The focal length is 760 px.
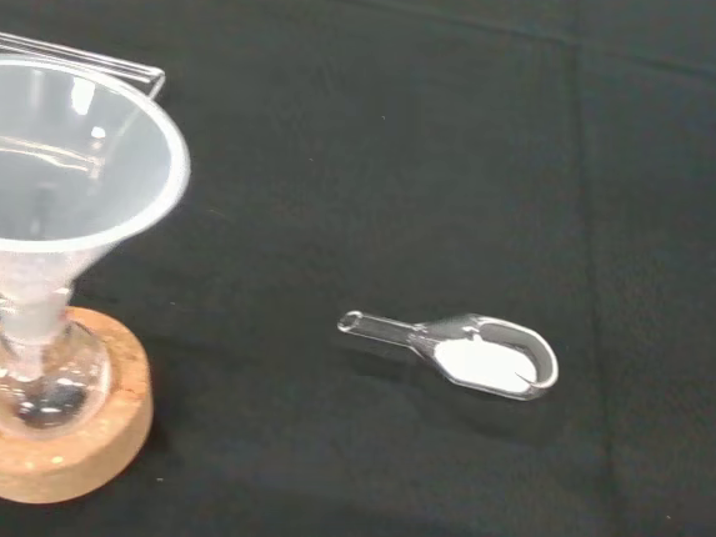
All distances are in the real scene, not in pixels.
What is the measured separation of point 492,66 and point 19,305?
1.339 ft

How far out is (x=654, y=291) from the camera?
1.430 feet

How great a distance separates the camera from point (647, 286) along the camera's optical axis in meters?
0.438

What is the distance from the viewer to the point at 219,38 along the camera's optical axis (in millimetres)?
526

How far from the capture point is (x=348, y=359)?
1.215 ft

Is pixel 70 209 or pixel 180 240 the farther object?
pixel 180 240

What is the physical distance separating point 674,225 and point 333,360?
9.61 inches

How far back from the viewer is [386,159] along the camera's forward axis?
47.3 cm

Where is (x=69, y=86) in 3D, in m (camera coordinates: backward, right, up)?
(-0.241, -0.091, 0.057)

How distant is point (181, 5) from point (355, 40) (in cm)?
12.5

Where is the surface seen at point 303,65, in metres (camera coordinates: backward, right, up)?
(-0.521, -0.037, 0.138)

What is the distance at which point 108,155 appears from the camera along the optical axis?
245mm

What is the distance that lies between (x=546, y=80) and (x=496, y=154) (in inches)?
4.01

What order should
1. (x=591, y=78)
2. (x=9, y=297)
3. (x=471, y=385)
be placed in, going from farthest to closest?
(x=591, y=78), (x=471, y=385), (x=9, y=297)

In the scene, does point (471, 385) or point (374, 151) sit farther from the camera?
point (374, 151)

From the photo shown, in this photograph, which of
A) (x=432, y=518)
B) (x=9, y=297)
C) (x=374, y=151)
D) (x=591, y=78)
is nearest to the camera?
(x=9, y=297)

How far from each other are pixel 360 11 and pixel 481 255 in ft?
0.804

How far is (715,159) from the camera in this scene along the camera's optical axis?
53.1 cm

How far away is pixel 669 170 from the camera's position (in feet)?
1.683

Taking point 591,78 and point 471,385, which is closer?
point 471,385

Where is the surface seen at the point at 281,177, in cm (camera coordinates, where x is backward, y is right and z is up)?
(-44.6, -4.5, 5.3)

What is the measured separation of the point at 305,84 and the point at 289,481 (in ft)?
0.924

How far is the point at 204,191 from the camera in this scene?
16.85 inches
